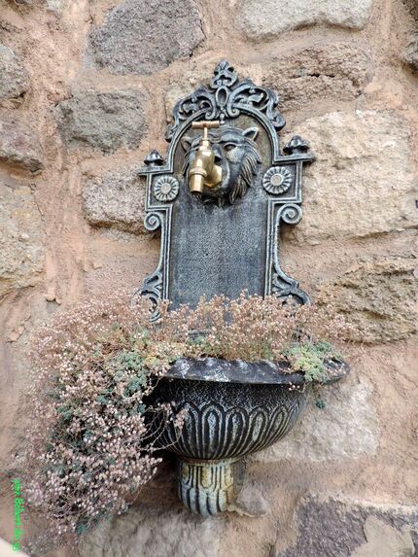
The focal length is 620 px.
[request] Give me the depth of the ornate metal backplate. Answer in inches. A rough figure will do. Reply in plain English.
[reply] Relative to the camera, the ornate metal backplate sits at a depth of 43 inches.
[request] What's the depth of the flowering plant in this frame, in inches? A rough figure will do. Reply in plain English.
[reply] The photo places the flowering plant at a depth of 33 inches.
[request] The fountain basin at (226, 422) — depth, in inches? A rough figure will do. Reply in plain English.
[reply] From the viewpoint of this photo, the fountain basin at (226, 422) is 34 inches away.
[request] Is it the large stone block at (331, 429) or point (84, 126) that's closer to the camera? Reply in plain English.
[reply] Of the large stone block at (331, 429) and point (84, 126), the lower depth value goes to the large stone block at (331, 429).
